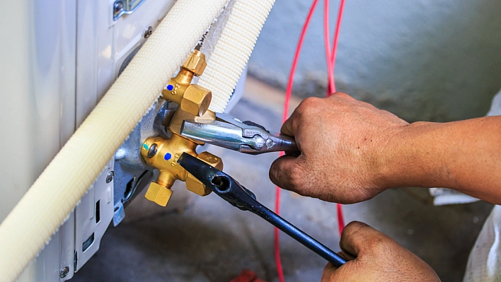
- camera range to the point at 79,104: 370 millimetres
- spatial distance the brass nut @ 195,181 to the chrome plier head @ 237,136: 42 millimetres
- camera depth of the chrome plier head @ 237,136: 417 millimetres
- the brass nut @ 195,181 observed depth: 423 millimetres
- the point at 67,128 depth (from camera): 367 millimetres
